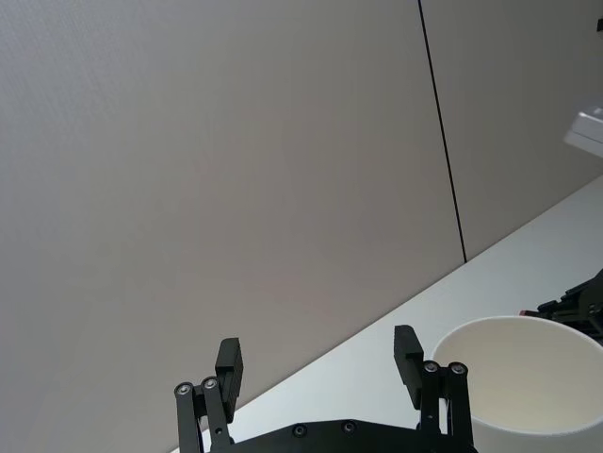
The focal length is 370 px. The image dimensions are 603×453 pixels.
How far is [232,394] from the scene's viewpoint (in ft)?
0.51

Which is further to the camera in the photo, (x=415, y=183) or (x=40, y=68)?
(x=415, y=183)

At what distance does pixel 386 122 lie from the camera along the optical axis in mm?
444

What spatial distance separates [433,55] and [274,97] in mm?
223

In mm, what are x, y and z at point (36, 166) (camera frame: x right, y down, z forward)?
(-215, -43, 296)

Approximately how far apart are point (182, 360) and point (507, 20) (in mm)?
595

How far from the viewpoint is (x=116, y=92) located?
1.025 feet

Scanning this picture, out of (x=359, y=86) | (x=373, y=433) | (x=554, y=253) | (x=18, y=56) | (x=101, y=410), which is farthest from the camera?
(x=554, y=253)

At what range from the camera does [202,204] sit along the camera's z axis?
0.36 m

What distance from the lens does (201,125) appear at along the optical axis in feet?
1.14

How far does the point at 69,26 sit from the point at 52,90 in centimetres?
5.1

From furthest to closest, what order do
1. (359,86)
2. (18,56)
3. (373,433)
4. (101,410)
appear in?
1. (359,86)
2. (101,410)
3. (18,56)
4. (373,433)

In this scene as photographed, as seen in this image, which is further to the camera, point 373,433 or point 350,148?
point 350,148

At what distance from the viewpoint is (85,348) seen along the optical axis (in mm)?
337

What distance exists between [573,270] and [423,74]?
0.34 meters

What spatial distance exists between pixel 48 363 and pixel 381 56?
1.492 feet

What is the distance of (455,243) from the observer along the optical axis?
0.54 metres

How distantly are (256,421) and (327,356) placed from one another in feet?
0.37

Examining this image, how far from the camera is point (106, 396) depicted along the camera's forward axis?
0.35 meters

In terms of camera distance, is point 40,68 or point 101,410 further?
point 101,410

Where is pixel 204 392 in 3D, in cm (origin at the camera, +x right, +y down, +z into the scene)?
(-4.0, 7.0, 15.1)

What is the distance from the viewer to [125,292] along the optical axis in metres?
0.34

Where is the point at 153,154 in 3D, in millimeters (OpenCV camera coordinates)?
(-136, -60, 335)
